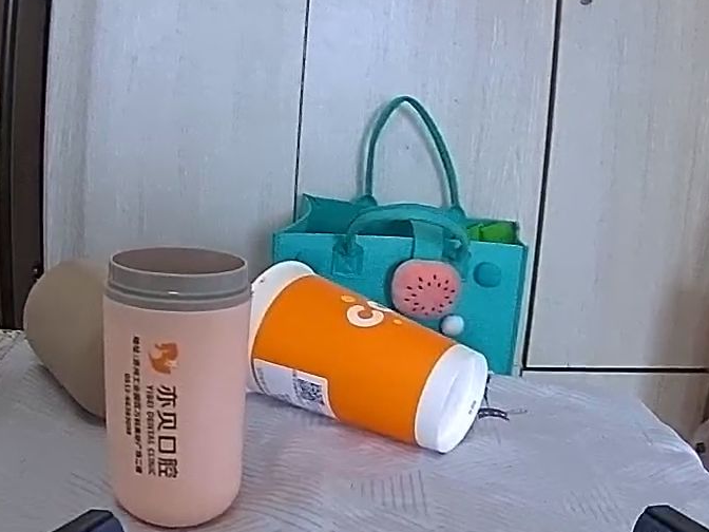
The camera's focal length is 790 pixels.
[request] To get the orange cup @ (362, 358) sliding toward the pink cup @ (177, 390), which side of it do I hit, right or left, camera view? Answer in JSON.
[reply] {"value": "right"}
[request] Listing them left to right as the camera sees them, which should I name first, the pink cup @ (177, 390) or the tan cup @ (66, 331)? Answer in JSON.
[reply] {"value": "the tan cup"}
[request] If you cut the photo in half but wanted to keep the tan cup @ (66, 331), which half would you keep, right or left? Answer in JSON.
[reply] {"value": "left"}
